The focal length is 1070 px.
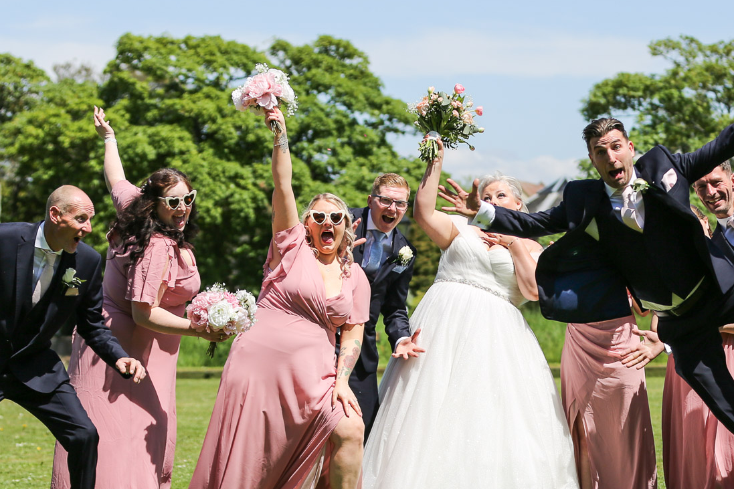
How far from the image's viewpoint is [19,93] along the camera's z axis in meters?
51.7

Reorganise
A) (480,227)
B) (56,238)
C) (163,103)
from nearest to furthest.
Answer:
(56,238), (480,227), (163,103)

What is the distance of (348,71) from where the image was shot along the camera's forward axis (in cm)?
4333

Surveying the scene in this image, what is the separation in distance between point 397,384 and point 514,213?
1.56 m

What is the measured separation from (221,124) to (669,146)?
18.7m

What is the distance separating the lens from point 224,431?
683cm

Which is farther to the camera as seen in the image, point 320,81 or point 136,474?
point 320,81

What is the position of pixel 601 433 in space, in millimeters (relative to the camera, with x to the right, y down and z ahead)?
(1619, 1300, 7279)

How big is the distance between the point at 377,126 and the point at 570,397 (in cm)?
3616

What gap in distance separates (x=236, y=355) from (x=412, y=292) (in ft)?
118

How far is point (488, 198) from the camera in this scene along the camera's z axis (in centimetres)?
762

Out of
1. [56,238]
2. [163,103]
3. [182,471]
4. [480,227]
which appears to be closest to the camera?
[56,238]

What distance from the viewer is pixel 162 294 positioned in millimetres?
6644

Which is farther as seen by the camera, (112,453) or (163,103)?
(163,103)

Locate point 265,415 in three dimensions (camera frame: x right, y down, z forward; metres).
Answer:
(-0.65, 1.08, 6.79)

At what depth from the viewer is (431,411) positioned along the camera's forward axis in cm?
702

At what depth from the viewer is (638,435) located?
7.26m

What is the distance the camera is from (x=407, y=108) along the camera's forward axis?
289 inches

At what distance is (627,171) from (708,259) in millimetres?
731

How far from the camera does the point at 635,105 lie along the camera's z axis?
47.2 metres

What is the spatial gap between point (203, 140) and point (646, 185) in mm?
36289

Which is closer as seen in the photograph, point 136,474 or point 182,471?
point 136,474

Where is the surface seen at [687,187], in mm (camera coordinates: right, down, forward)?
(1785, -317, 5896)
